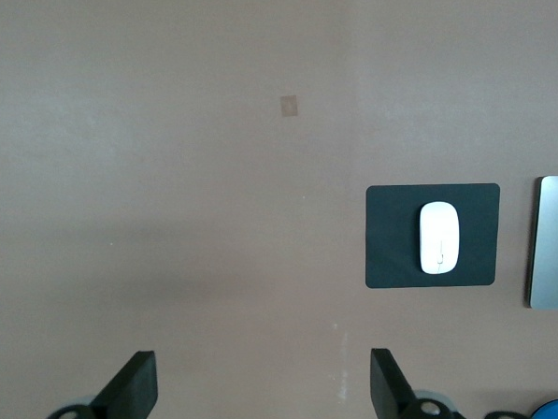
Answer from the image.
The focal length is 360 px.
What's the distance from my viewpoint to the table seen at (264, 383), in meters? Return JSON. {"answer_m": 0.593}
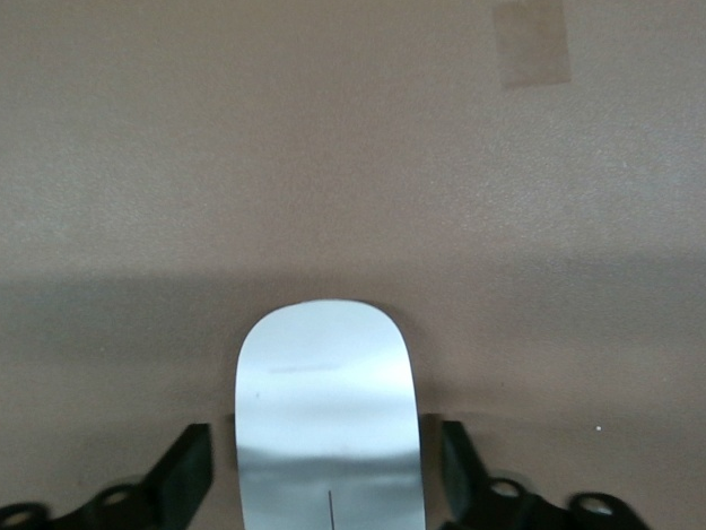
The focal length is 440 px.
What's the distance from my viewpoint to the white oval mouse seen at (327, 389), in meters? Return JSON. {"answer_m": 0.141}
